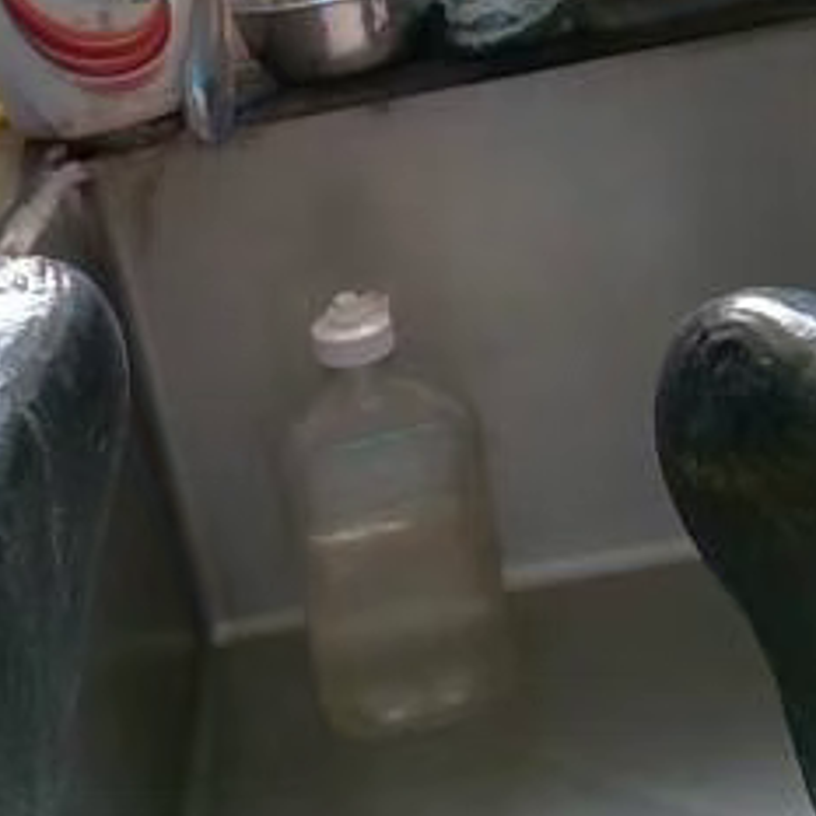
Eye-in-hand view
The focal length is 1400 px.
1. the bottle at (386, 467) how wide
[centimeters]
approximately 7.4 cm
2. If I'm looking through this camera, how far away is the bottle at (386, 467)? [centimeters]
approximately 50.8 cm
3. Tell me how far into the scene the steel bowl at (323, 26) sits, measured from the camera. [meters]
approximately 0.529 m
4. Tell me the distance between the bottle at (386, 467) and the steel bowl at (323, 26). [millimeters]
approximately 166 mm
